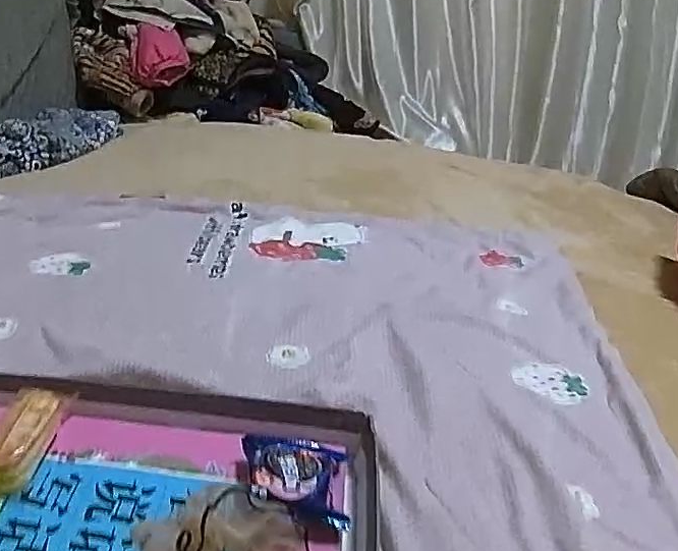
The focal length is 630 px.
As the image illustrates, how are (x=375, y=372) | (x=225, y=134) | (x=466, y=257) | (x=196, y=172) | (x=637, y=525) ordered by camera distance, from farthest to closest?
1. (x=225, y=134)
2. (x=196, y=172)
3. (x=466, y=257)
4. (x=375, y=372)
5. (x=637, y=525)

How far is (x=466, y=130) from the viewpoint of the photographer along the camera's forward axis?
251.1 cm

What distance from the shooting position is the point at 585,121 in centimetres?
255.8

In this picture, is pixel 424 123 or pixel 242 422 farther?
pixel 424 123

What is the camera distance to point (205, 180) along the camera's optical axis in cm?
107.8

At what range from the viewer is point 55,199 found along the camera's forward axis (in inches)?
34.97

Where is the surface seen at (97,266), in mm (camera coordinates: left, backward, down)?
(266, -662, -17)

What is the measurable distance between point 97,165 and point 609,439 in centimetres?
104.8

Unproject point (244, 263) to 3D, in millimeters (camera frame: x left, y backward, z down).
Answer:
(105, -703, -14)

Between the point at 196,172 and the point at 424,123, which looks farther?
the point at 424,123

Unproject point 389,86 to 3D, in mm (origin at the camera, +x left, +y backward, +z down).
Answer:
(-214, -2416, -759)

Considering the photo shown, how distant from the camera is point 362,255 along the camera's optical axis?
773 mm

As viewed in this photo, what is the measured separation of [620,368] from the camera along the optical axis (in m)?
0.59

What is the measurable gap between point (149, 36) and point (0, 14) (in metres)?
0.52

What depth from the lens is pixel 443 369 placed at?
53.3 cm

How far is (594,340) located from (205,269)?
42.9 cm

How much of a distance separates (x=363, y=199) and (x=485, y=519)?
72.6 cm

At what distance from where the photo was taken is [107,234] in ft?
2.47

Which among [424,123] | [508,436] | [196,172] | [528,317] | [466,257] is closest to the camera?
[508,436]

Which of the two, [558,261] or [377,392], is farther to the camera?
[558,261]

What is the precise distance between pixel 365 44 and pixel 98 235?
1.88 meters

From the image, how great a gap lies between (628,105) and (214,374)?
103.94 inches

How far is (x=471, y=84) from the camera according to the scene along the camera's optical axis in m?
2.45
